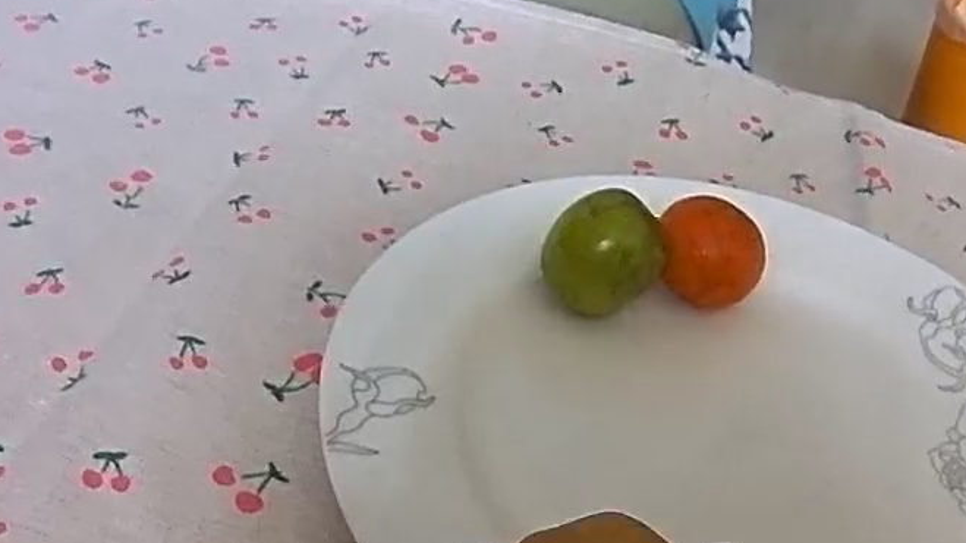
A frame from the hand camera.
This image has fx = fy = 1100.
- Which way should the camera turn, left or right, for the white plate at [893, 452] to leave the frame before whatever is at the centre of the current view does?
- Left
- Which direction, left or right, would a camera pan that heads away from the white plate at [893, 452]?
- Left
